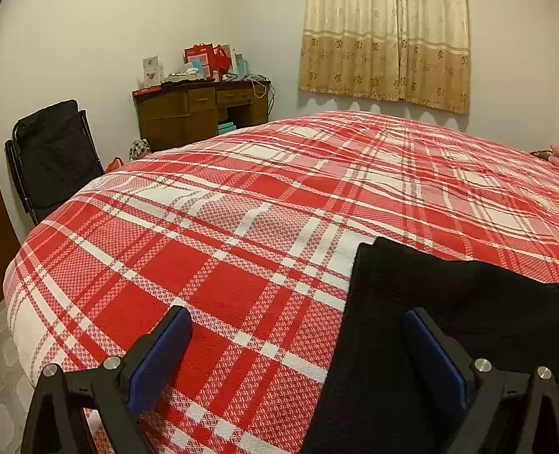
| dist the surface at x=372, y=77 to the surface at x=118, y=381 | 2.31 metres |
| depth reading for the plaid bed at x=218, y=239 | 0.16 metres |
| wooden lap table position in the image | not in the image |
